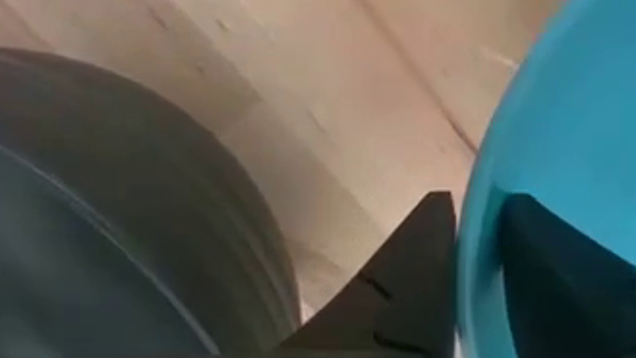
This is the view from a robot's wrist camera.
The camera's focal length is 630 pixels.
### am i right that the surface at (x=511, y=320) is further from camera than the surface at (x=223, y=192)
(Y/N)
N

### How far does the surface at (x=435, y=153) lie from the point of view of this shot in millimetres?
168

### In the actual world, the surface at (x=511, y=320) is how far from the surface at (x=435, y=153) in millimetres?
77

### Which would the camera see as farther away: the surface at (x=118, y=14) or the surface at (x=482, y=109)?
surface at (x=118, y=14)

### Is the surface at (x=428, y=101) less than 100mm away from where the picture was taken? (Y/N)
N

